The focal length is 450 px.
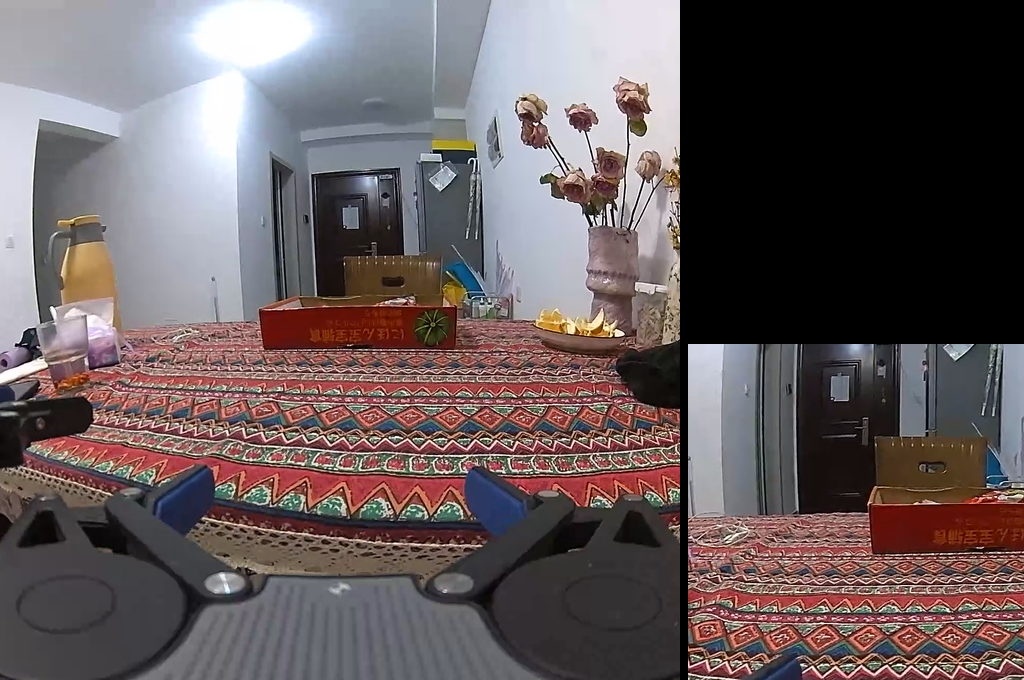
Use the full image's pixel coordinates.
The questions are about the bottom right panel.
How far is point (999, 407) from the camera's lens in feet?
10.544

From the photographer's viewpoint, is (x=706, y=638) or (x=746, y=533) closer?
(x=706, y=638)

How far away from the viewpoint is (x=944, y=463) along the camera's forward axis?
1519 mm

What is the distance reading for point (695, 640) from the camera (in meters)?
0.357

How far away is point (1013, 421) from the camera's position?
286.1 centimetres

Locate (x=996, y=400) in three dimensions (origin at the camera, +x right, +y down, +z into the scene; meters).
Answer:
(1.034, -0.862, 3.211)

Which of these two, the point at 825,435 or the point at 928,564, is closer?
the point at 928,564

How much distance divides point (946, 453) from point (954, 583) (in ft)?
3.622

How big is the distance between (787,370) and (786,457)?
956 mm

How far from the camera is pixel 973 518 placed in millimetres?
600

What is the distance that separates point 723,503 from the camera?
302.5cm

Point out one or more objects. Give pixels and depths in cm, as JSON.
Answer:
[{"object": "red cardboard box", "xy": [979, 529], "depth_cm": 60.3}]

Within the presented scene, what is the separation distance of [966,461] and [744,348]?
8.040 ft

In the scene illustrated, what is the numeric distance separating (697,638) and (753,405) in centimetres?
355.1

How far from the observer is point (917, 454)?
1533mm

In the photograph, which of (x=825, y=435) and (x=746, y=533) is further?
(x=825, y=435)

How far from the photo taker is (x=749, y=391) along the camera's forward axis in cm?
354.1

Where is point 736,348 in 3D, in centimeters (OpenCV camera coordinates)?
(-92.7, -119.8, 310.6)
